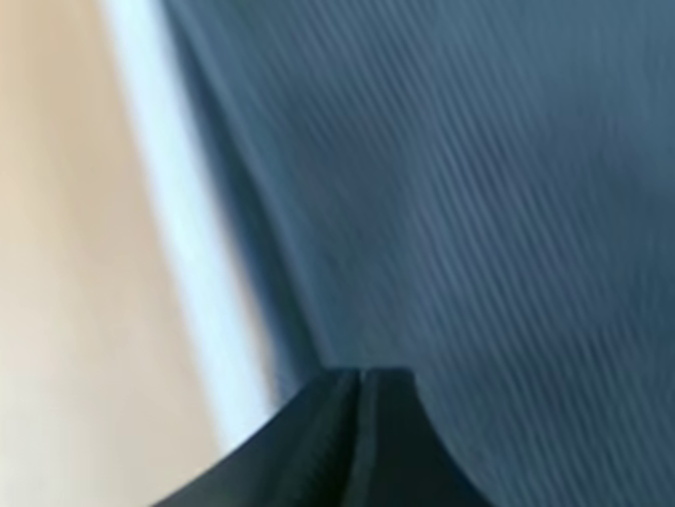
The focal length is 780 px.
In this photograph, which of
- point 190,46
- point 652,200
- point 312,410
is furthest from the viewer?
point 190,46

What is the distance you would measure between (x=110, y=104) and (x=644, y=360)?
0.126 meters

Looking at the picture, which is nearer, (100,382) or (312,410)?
(312,410)

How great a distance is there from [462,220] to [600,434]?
5.0 cm

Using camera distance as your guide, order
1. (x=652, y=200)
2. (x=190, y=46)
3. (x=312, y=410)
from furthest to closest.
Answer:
(x=190, y=46) > (x=652, y=200) > (x=312, y=410)

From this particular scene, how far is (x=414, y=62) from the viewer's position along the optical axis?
16.2 cm

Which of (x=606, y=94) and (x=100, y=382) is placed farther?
(x=100, y=382)

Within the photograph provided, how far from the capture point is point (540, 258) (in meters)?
0.154

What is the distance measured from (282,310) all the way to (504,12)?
0.253 ft

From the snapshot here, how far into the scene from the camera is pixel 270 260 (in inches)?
6.59

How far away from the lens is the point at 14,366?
0.180 m

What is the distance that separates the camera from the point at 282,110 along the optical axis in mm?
169

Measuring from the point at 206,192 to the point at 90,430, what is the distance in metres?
0.055

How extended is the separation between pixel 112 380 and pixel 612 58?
123 millimetres

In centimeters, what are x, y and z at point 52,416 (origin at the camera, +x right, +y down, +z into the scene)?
(-5.9, 3.4, 17.6)

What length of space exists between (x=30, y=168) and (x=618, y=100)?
5.08 inches

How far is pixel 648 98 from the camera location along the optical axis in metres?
0.148

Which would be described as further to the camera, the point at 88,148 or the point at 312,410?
the point at 88,148

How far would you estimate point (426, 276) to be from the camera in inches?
6.28

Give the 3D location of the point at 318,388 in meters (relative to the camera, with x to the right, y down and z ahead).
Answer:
(-0.002, 0.020, 0.116)

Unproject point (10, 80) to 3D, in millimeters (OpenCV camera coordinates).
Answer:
(-74, -40, 187)

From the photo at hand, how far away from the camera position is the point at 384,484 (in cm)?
8.5

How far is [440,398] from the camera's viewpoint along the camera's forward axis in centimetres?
15.6
